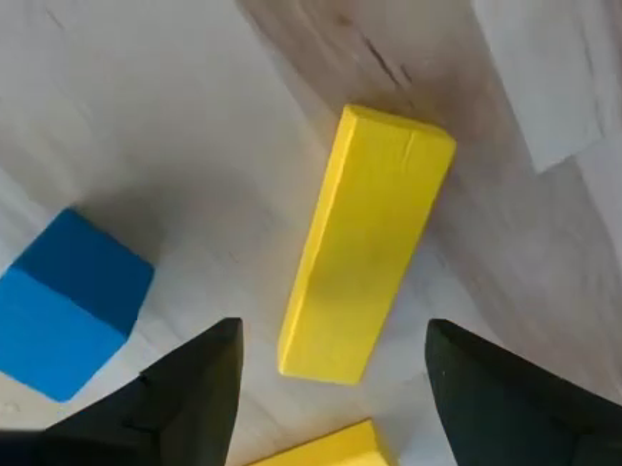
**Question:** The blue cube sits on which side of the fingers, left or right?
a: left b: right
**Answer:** a: left

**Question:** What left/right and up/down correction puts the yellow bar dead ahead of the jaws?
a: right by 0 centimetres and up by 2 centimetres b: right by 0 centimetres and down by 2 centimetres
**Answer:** a: right by 0 centimetres and up by 2 centimetres

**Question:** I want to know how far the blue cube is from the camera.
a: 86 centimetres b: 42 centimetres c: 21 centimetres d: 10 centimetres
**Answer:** d: 10 centimetres

